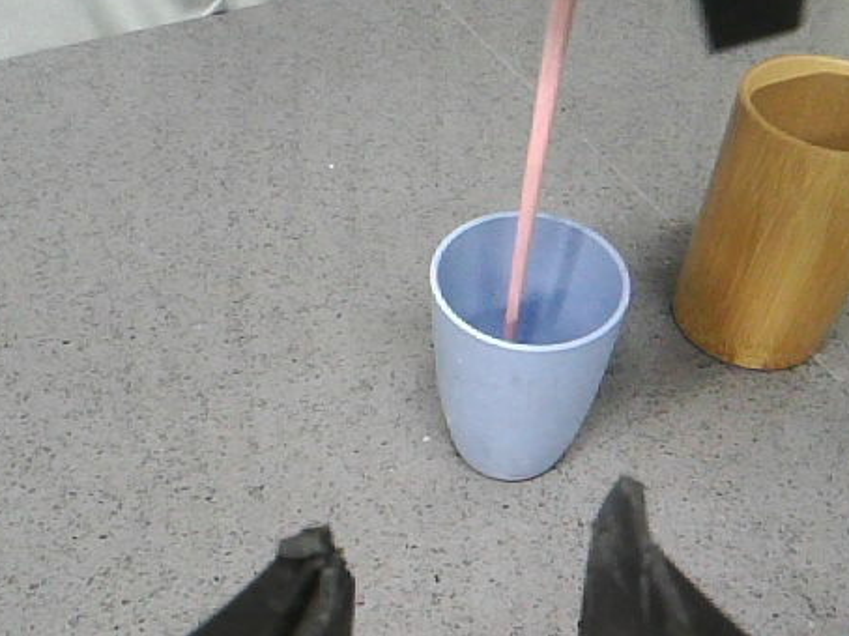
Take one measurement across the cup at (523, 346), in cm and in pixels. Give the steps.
True size ≈ 6.9 cm
Opposite edges: (434, 346), (612, 346)
Size in the image = 612 − 434 = 178 px
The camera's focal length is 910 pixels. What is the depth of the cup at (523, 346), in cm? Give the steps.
Distance = focal length × true size / size in the image = 910 × 6.9 / 178 = 35.3 cm
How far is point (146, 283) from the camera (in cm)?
49.3
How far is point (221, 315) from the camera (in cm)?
48.1
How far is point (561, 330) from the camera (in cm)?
41.5
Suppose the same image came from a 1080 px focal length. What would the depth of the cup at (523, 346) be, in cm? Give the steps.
Distance = focal length × true size / size in the image = 1080 × 6.9 / 178 = 41.9 cm
